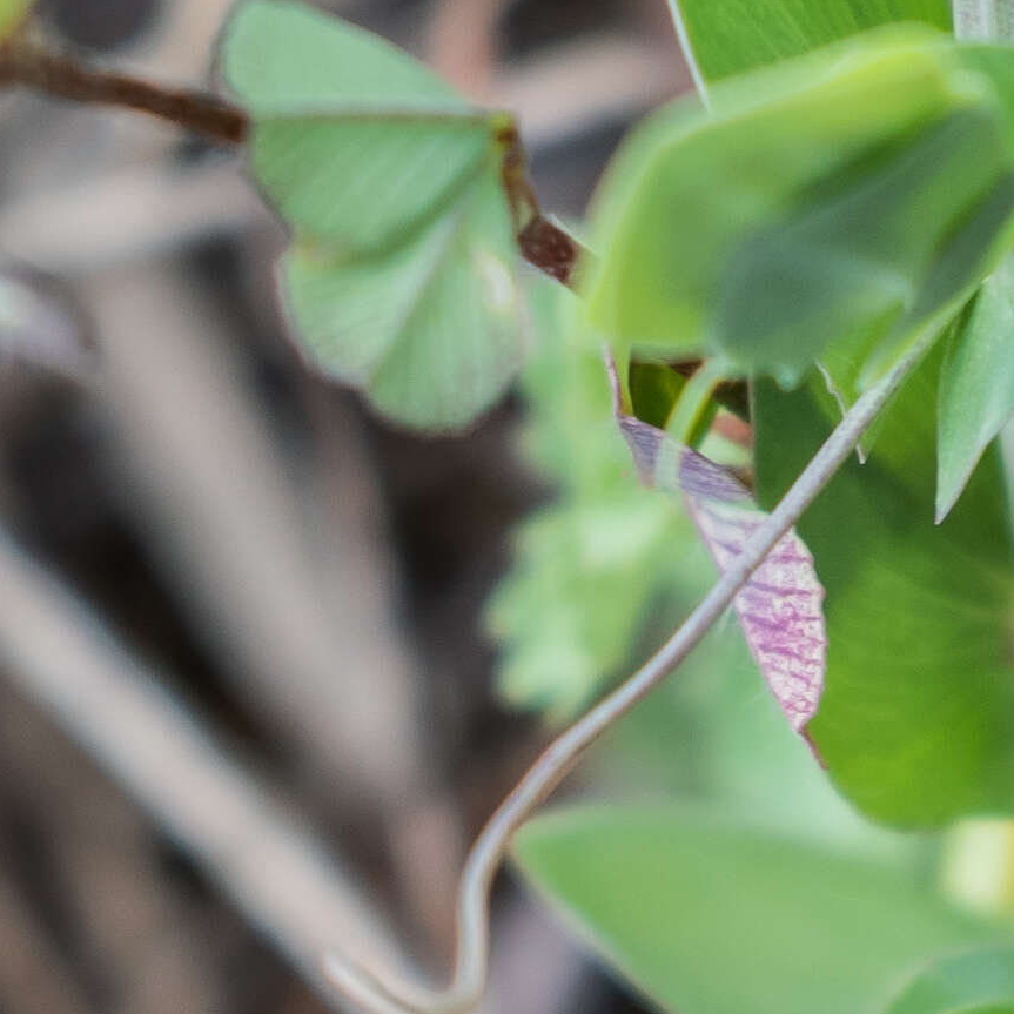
### What is the longest dimension of the curled tendril at (591, 734)? Round it.
3 centimetres

### From this vantage point, how far off is the curled tendril at (591, 734)?
A: 27 centimetres
B: 16 centimetres
C: 10 centimetres
C

